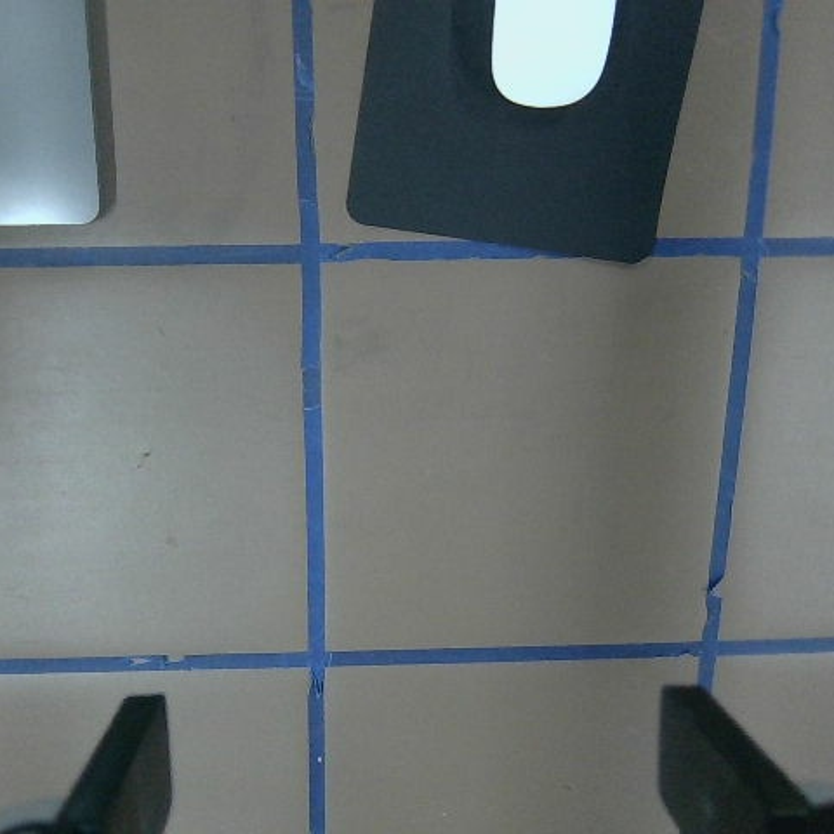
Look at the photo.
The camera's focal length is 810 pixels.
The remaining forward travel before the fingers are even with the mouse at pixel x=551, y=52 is 26 centimeters.
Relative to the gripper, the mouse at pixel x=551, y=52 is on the right.
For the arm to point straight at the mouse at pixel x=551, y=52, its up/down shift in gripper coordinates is 21 centimeters up.
